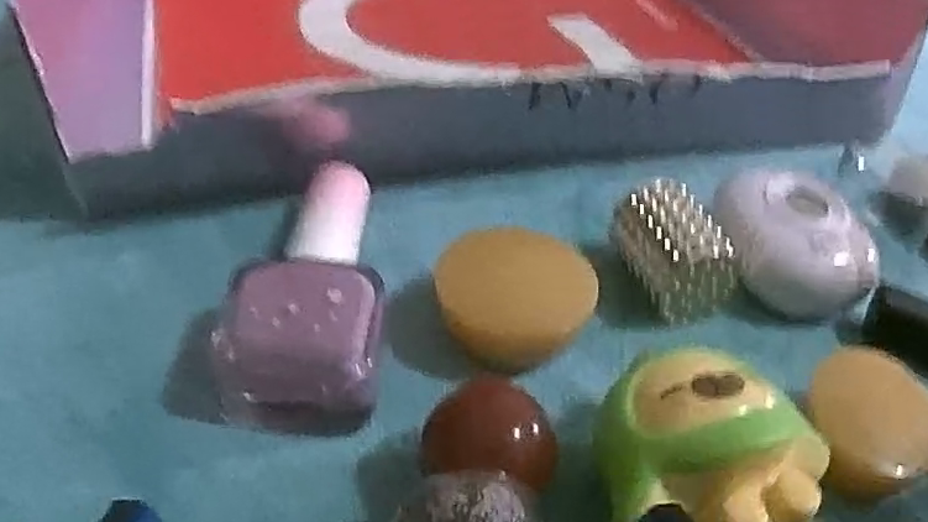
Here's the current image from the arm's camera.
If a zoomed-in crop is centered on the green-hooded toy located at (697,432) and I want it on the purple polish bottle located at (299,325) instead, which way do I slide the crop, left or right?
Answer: left
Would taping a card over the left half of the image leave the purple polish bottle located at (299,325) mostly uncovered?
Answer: no
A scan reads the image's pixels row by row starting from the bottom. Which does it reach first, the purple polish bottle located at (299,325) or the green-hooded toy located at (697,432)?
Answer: the green-hooded toy
